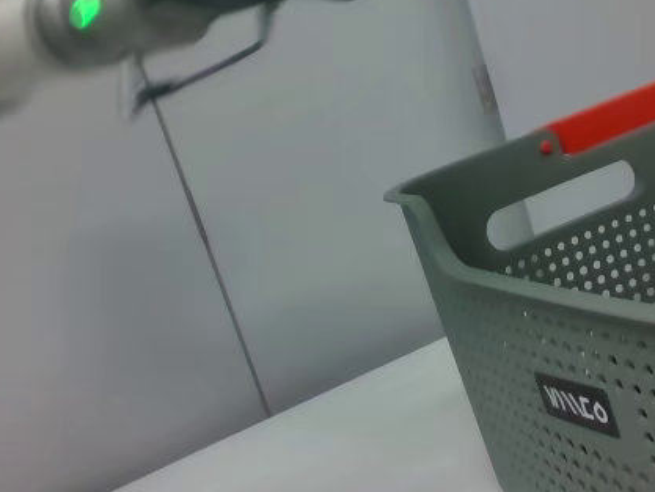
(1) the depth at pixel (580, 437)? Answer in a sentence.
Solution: Along the camera's viewing axis, pixel (580, 437) is 16.7 in out.
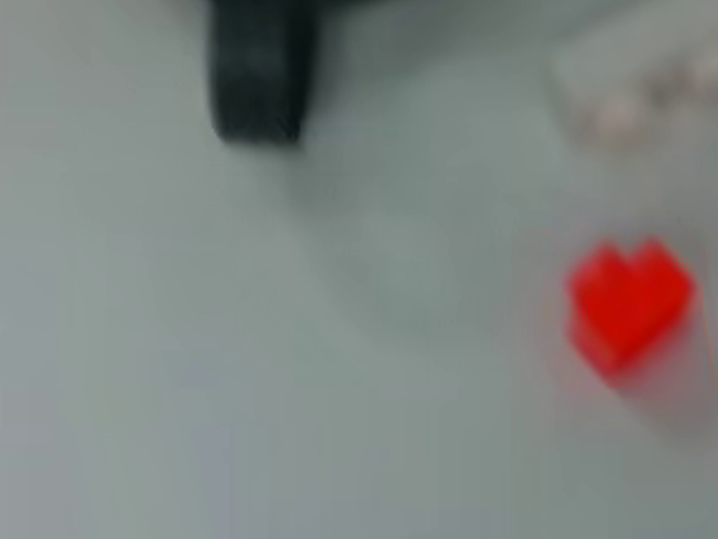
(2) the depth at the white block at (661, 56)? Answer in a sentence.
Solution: Along the camera's viewing axis, the white block at (661, 56) is 9.3 in out.
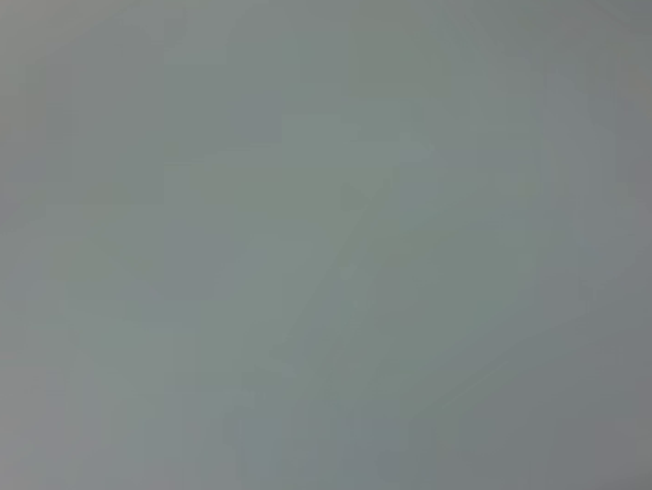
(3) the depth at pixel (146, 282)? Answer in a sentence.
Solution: Along the camera's viewing axis, pixel (146, 282) is 8.2 in out.
